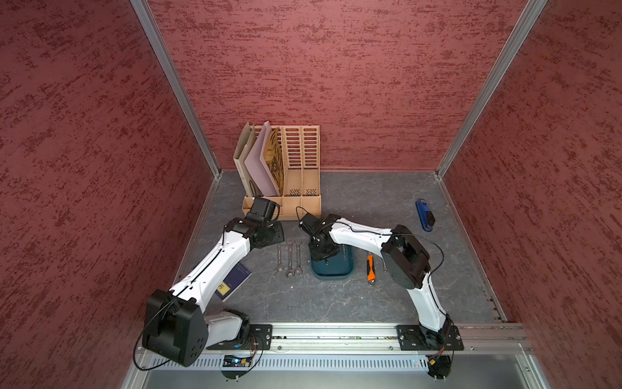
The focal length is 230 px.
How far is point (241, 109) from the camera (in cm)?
99.4
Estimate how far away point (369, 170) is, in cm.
126.8
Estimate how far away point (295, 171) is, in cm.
123.1
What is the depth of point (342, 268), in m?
0.90
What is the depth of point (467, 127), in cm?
103.6
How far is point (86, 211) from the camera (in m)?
0.57
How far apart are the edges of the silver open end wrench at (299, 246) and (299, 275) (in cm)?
11.2
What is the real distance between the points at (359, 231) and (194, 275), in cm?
38.6
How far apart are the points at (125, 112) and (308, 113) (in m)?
0.62
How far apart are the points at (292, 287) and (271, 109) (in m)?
0.72
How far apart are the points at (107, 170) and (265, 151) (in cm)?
46.8
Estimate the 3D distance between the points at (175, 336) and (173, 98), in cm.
85.2
